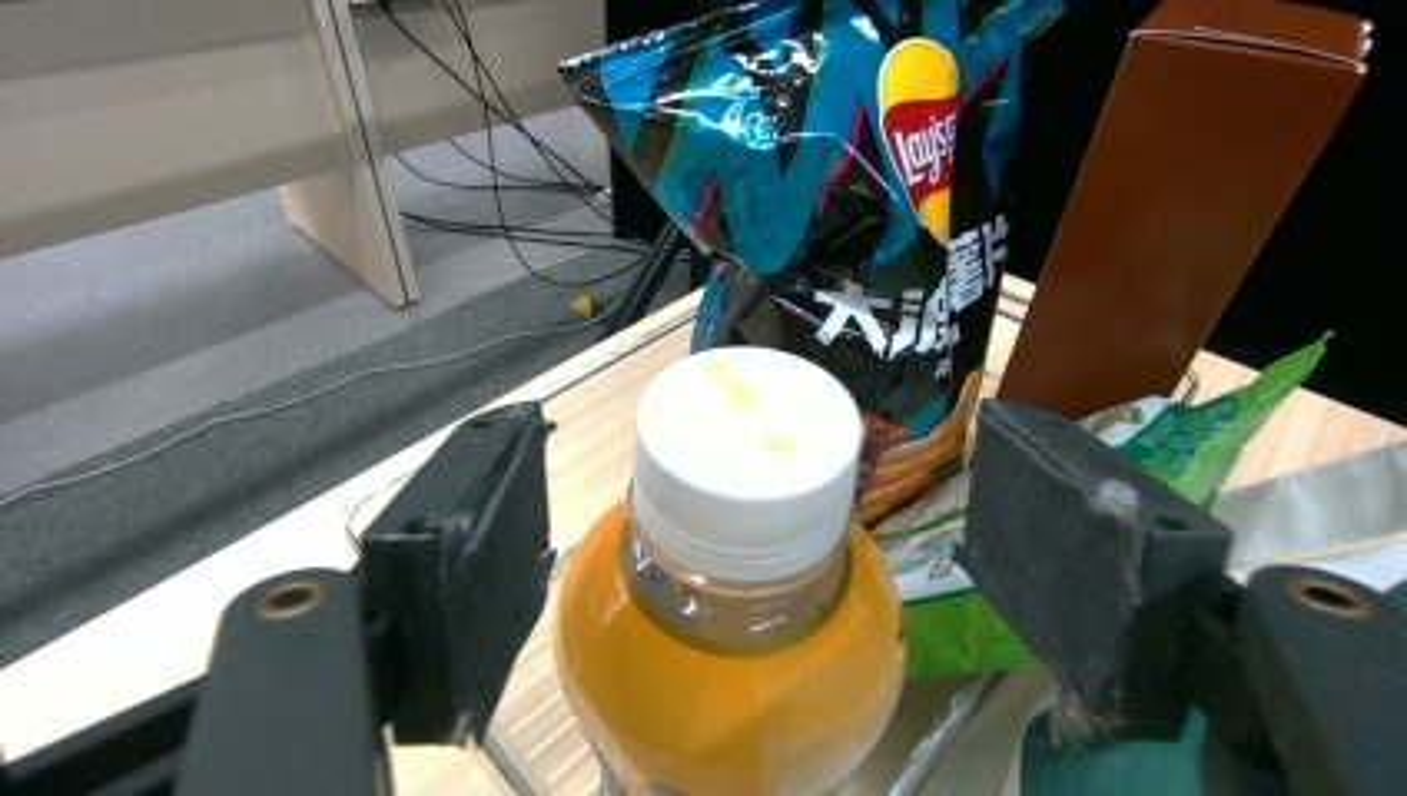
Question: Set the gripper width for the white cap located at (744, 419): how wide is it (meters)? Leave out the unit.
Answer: 0.023

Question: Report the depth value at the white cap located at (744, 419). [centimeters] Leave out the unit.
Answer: 7.8

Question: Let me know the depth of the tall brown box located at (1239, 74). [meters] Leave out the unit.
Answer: 0.170

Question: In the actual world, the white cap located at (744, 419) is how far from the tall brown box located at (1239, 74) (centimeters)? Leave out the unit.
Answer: 17.3

